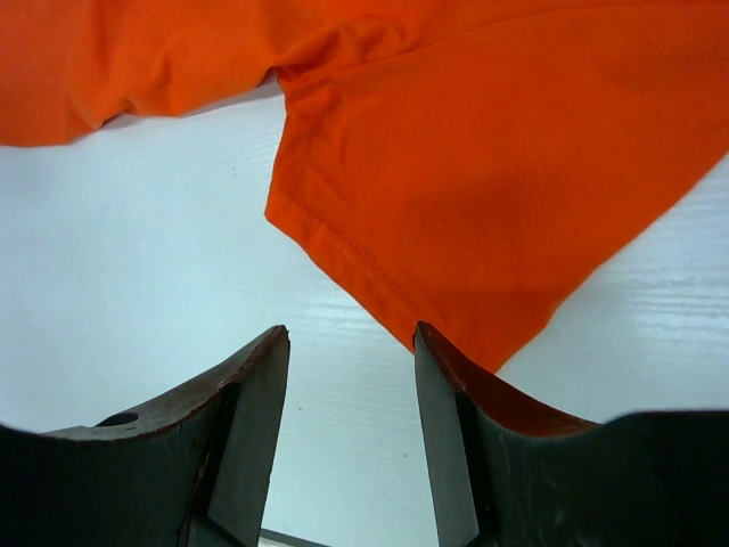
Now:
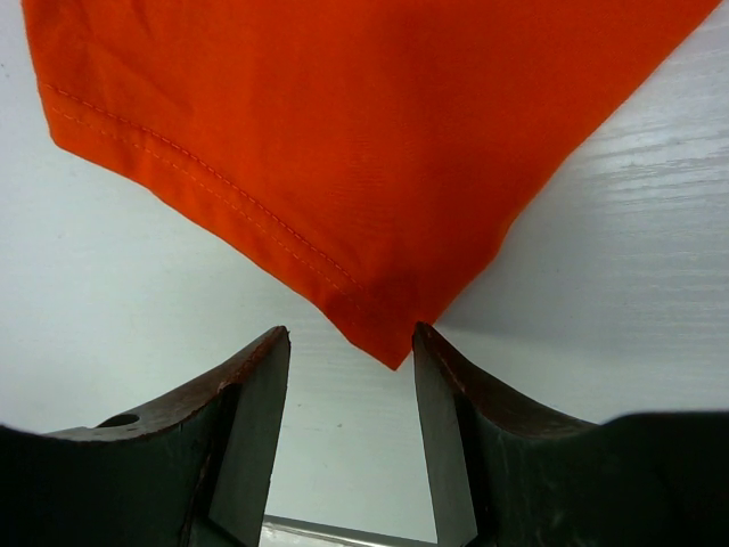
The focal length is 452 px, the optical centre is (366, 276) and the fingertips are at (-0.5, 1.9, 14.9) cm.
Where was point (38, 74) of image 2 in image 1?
[273, 179]
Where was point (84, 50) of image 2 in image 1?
[303, 170]
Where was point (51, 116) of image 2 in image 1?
[271, 202]
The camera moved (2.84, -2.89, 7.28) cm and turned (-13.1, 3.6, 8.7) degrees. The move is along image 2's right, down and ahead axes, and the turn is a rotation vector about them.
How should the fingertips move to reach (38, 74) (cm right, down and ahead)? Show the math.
Same point in image 1: (273, 179)
Lens distortion: small
Corrected for the turn = (273, 179) rotated by (13.1, -3.6, -8.7) degrees = (211, 80)
Shift in x = 211 − 38 = 173 px
Pixels from centre = 211 − 366 = -155 px
Depth = (focal length × move right − pixels from centre × move ahead) ÷ shift = (452 × 2.84 − (-155) × 7.28) ÷ 173 = (1283.68 − (-1128.4)) ÷ 173 = 2412.08 ÷ 173 = 13.9 cm
Right of the camera ≈ -10.3 cm
Down from the camera ≈ -6.3 cm
From the fingertips = (right, down, depth) − fingertips = (-10.3, -6.3, 13.9) − (-0.5, 1.9, 14.9) = (-9.8, -8.2, -1.0) cm
Would closing now pinch that exact spot? no
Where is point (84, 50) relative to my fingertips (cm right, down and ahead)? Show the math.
Same point in image 1: (303, 170)
Lens distortion: small
Corrected for the turn = (303, 170) rotated by (13.1, -3.6, -8.7) degrees = (242, 65)
Shift in x = 242 − 84 = 158 px
Pixels from centre = 242 − 366 = -124 px
Depth = (focal length × move right − pixels from centre × move ahead) ÷ shift = (452 × 2.84 − (-124) × 7.28) ÷ 158 = (1283.68 − (-902.72)) ÷ 158 = 2186.4 ÷ 158 = 13.8 cm
Right of the camera = (x − centre x) × depth ÷ focal length = (84 − 366) × 13.8 ÷ 452 = -8.6 cm
Down from the camera = (y − centre y) × depth ÷ focal length = (50 − 276) × 13.8 ÷ 452 = -6.9 cm
From the fingertips = (right, down, depth) − fingertips = (-8.6, -6.9, 13.8) − (-0.5, 1.9, 14.9) = (-8.1, -8.8, -1.1) cm
Would closing now pinch that exact spot? no
